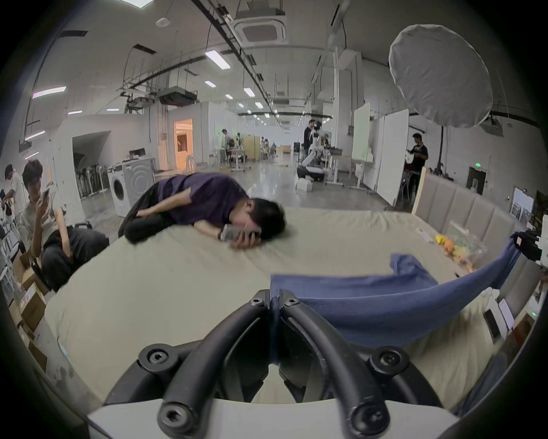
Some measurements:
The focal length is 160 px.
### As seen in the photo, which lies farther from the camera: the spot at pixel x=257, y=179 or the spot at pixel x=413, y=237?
spot at pixel x=257, y=179

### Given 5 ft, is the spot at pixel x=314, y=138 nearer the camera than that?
no

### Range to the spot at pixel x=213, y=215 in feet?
2.5

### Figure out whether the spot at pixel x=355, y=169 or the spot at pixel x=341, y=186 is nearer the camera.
spot at pixel x=341, y=186

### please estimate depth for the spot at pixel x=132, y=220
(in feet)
2.0

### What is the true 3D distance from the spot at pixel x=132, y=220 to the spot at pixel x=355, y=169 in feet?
18.2

